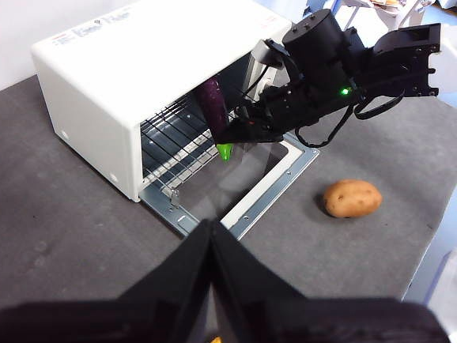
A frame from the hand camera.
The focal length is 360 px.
1. For a two-finger grasp, how wide is the brown potato at (353, 197), in inches? Just the number.
2.4
2. In this image, which is closer: the cream-white oven at (137, 72) or the dark purple eggplant at (212, 105)?
cream-white oven
3. Compute the norm of the vector from the cream-white oven at (137, 72) to the dark purple eggplant at (212, 105). (Unit: inches) Just the number.
5.1
